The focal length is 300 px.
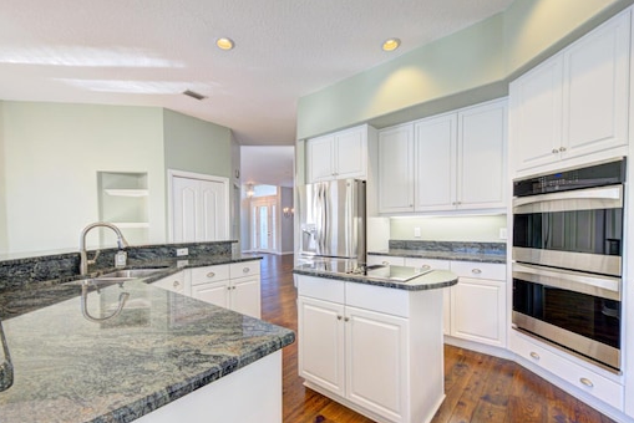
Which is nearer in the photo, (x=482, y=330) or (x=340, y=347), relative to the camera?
(x=340, y=347)

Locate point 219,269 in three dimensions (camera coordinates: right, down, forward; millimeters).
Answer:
(-954, 575, 2875)

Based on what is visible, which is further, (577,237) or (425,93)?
(425,93)

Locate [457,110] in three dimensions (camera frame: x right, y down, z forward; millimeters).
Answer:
(1351, -967, 2909)

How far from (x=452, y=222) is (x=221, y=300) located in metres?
2.55

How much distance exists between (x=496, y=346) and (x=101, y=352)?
285 cm

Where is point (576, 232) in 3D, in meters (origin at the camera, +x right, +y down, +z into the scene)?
(1.63, 0.13, 1.89)

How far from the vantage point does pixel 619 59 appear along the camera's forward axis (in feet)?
5.57

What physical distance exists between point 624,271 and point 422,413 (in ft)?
4.50

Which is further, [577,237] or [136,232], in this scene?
[136,232]

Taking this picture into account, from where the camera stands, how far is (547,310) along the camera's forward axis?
2.07 m

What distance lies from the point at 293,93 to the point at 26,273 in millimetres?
2939

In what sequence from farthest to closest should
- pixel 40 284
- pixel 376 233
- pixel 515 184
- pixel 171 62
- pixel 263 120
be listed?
pixel 263 120 > pixel 376 233 > pixel 171 62 > pixel 515 184 > pixel 40 284

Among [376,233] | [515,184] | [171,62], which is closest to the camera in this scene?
[515,184]

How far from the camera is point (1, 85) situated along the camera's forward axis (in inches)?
121

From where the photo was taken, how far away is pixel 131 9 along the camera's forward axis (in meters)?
2.09

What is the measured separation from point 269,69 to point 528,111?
7.39 feet

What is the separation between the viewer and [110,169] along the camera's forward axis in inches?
146

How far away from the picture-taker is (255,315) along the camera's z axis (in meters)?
3.17

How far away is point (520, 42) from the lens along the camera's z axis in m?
2.16

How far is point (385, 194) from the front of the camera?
3.40 m

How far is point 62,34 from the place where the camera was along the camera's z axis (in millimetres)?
2332

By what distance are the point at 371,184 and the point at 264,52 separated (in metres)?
1.67
